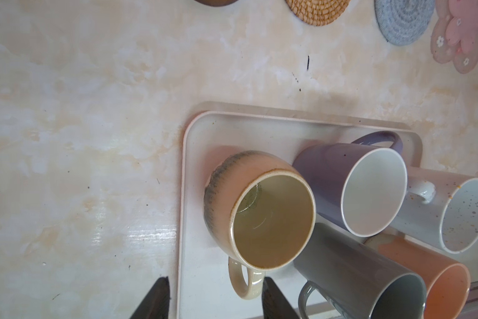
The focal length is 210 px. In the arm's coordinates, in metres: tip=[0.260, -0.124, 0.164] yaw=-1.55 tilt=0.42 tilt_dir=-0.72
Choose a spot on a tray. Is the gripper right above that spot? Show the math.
Tray: pixel (214, 313)
Spot straight below the gripper: (174, 192)
Gap right in the picture ≈ 0.048 m
Gap up in the picture ≈ -0.161 m
Picture right, in the arm's axes = (cos(yaw), sin(yaw)) = (cos(-1.55), sin(-1.55)) = (0.021, -1.000)
Picture up, in the arm's axes = (-sin(yaw), cos(yaw)) = (1.000, 0.021)
Move = gap right * picture right + gap up * picture up = 0.048 * (0.021, -1.000) + (-0.161) * (1.000, 0.021) = (-0.160, -0.051) m
Target = tip + move = (0.260, -0.124) + (-0.160, -0.051) = (0.100, -0.175) m
Length of the move = sqrt((-0.160)^2 + (-0.051)^2) = 0.168 m
Lined up (within 0.02 m)? 0.168 >= 0.02, so no
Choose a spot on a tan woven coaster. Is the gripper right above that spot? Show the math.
Tan woven coaster: pixel (318, 2)
Spot straight below the gripper: (174, 192)
Gap right in the picture ≈ 0.177 m
Gap up in the picture ≈ 0.206 m
Picture right, in the arm's axes = (cos(yaw), sin(yaw)) = (cos(-1.55), sin(-1.55)) = (0.021, -1.000)
Picture up, in the arm's axes = (-sin(yaw), cos(yaw)) = (1.000, 0.021)
Move = gap right * picture right + gap up * picture up = 0.177 * (0.021, -1.000) + 0.206 * (1.000, 0.021) = (0.210, -0.173) m
Target = tip + move = (0.260, -0.124) + (0.210, -0.173) = (0.470, -0.297) m
Length of the move = sqrt(0.210^2 + (-0.173)^2) = 0.272 m
Lined up (within 0.02 m)? 0.272 >= 0.02, so no
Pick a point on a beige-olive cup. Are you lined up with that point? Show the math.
Beige-olive cup: pixel (258, 200)
Spot straight below the gripper: (174, 192)
Gap right in the picture ≈ 0.099 m
Gap up in the picture ≈ -0.013 m
Picture right, in the arm's axes = (cos(yaw), sin(yaw)) = (cos(-1.55), sin(-1.55)) = (0.021, -1.000)
Picture up, in the arm's axes = (-sin(yaw), cos(yaw)) = (1.000, 0.021)
Move = gap right * picture right + gap up * picture up = 0.099 * (0.021, -1.000) + (-0.013) * (1.000, 0.021) = (-0.011, -0.099) m
Target = tip + move = (0.260, -0.124) + (-0.011, -0.099) = (0.249, -0.223) m
Length of the move = sqrt((-0.011)^2 + (-0.099)^2) = 0.100 m
Lined up (within 0.02 m)? 0.100 >= 0.02, so no
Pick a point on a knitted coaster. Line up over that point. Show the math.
Knitted coaster: pixel (404, 1)
Spot straight below the gripper: (174, 192)
Gap right in the picture ≈ 0.318 m
Gap up in the picture ≈ 0.227 m
Picture right, in the arm's axes = (cos(yaw), sin(yaw)) = (cos(-1.55), sin(-1.55)) = (0.021, -1.000)
Picture up, in the arm's axes = (-sin(yaw), cos(yaw)) = (1.000, 0.021)
Move = gap right * picture right + gap up * picture up = 0.318 * (0.021, -1.000) + 0.227 * (1.000, 0.021) = (0.234, -0.313) m
Target = tip + move = (0.260, -0.124) + (0.234, -0.313) = (0.494, -0.437) m
Length of the move = sqrt(0.234^2 + (-0.313)^2) = 0.391 m
Lined up before moving (within 0.02 m)? 0.391 >= 0.02, so no
